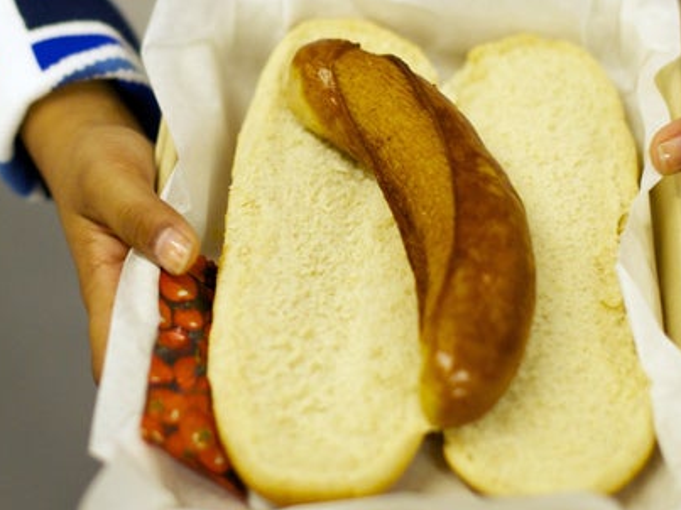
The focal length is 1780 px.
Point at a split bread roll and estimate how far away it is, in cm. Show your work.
Position in the image: (362, 291)
Opposite edges: (223, 443), (629, 132)
Size in pixels = √((629 - 223)² + (443 - 132)²) = 511 px
True size ≈ 16.9 cm
Depth = focal length · true size / size in pixels = 1780 · 16.9 / 511 = 58.9 cm
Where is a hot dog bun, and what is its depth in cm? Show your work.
Position in the image: (313, 304)
Opposite edges: (303, 24), (320, 497)
Size in pixels = √((320 - 303)² + (497 - 24)²) = 473 px
True size ≈ 15.5 cm
Depth = focal length · true size / size in pixels = 1780 · 15.5 / 473 = 58.3 cm
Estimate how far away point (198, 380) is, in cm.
56.3
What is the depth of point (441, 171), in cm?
57.2
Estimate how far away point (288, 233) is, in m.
0.610
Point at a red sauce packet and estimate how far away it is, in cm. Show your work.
Position in the image: (186, 379)
Opposite edges: (179, 276), (193, 470)
Size in pixels = √((193 - 179)² + (470 - 276)²) = 195 px
True size ≈ 6.1 cm
Depth = focal length · true size / size in pixels = 1780 · 6.1 / 195 = 55.7 cm
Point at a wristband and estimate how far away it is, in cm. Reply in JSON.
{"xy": [31, 37], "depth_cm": 64.7}
